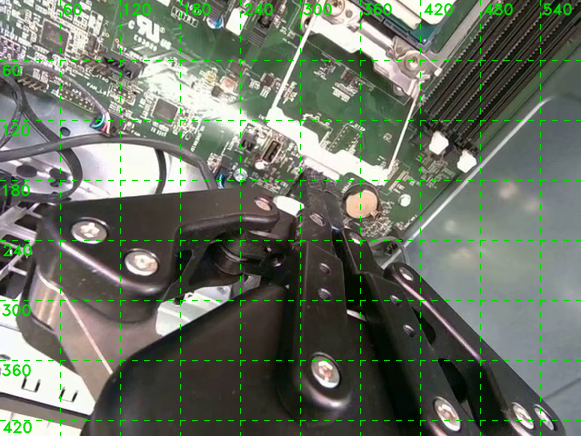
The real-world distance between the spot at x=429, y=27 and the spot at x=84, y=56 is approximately 0.164 m.
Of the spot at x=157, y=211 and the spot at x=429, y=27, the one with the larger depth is the spot at x=429, y=27.
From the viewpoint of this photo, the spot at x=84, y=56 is 0.173 m away.
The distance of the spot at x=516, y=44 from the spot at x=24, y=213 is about 0.272 m.
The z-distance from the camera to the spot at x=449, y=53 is 0.174 m.
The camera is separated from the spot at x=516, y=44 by 0.173 m.
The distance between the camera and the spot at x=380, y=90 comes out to 0.186 m.
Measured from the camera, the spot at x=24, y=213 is 0.199 m away.
